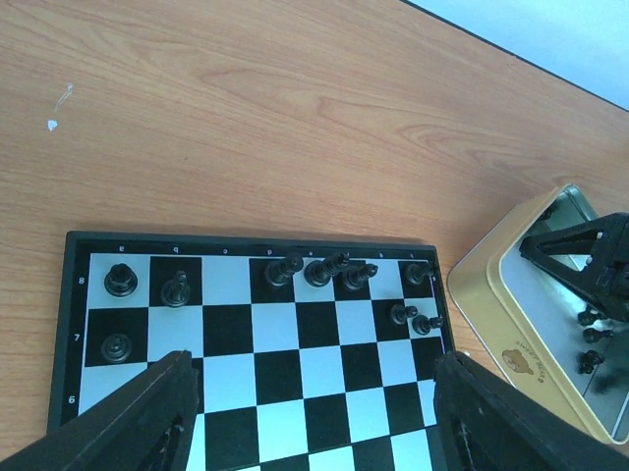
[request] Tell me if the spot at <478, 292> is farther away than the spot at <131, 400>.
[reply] yes
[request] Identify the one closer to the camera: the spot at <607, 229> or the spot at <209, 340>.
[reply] spot at <209, 340>
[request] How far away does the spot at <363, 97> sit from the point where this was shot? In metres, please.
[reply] 0.39
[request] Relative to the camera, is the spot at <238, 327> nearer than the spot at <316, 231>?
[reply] yes
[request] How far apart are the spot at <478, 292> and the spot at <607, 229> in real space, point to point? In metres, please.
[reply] 0.10
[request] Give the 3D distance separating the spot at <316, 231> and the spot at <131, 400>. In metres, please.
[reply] 0.25
